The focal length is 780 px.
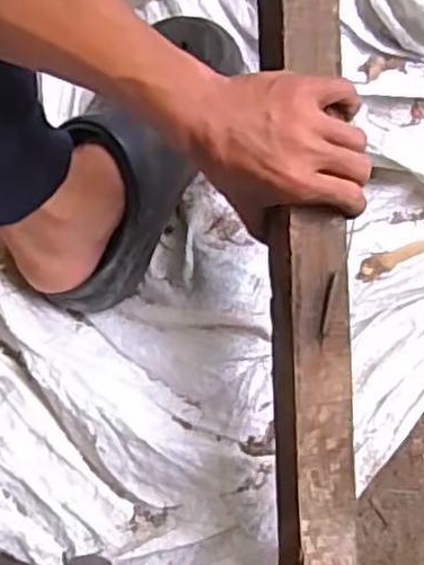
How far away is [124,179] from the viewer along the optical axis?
2.175ft

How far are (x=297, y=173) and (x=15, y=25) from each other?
19.4cm

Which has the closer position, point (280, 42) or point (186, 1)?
point (280, 42)

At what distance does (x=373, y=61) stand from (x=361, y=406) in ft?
1.011

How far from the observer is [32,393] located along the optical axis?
69.2cm

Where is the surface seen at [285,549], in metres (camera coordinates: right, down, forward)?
(0.054, 0.193, 0.555)

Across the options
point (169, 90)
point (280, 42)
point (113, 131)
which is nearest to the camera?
point (169, 90)

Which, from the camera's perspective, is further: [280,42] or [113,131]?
[113,131]

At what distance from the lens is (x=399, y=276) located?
0.667 m

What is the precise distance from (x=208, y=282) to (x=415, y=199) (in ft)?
0.658

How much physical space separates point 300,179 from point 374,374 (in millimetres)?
228

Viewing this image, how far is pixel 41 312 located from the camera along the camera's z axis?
27.59 inches

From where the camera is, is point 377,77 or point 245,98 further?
point 377,77

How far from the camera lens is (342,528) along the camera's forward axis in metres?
0.539

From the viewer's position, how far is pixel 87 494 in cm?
68.4

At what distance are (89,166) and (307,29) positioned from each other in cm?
21.1

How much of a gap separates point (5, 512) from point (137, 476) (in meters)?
0.115

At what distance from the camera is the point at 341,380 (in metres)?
0.539

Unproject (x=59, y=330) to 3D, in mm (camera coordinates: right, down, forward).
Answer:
(-130, 43, 700)

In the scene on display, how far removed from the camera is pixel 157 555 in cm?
66.2

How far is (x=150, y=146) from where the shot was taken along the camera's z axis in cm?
65.9

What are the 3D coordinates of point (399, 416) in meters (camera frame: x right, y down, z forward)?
(0.164, 0.117, 0.662)

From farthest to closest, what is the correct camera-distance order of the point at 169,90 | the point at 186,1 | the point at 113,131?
the point at 186,1
the point at 113,131
the point at 169,90
